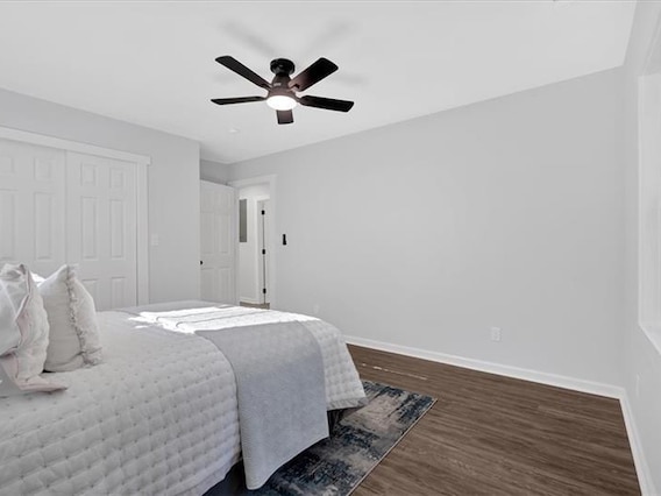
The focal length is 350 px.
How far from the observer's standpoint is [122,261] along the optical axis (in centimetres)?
352

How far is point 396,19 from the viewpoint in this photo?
2.06m

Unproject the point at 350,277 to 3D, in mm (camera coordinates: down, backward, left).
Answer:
(354, -4178, -236)

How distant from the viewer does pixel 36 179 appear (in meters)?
2.98

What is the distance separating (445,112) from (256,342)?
2.91 metres

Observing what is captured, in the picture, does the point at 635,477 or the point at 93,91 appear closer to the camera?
the point at 635,477

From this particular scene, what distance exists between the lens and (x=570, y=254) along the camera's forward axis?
2.85 meters

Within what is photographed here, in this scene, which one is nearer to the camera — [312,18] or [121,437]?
[121,437]

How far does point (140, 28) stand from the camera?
2074 mm

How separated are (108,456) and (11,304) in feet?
1.89

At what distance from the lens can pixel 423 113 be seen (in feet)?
11.6

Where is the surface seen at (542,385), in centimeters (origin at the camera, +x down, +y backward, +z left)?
(112, -290, -172)

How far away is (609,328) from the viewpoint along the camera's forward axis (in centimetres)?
271

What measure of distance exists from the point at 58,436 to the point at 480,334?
125 inches

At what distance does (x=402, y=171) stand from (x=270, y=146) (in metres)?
1.82

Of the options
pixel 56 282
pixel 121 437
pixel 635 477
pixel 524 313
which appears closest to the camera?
pixel 121 437

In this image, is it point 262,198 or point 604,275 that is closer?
point 604,275

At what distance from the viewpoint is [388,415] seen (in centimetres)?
235

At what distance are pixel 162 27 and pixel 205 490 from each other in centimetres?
245

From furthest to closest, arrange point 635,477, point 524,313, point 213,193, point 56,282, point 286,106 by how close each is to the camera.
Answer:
1. point 213,193
2. point 524,313
3. point 286,106
4. point 635,477
5. point 56,282

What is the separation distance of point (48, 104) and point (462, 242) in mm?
3985

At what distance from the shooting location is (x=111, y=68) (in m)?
2.50

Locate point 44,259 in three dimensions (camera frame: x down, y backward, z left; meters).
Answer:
(0.10, -2.99, 2.54)
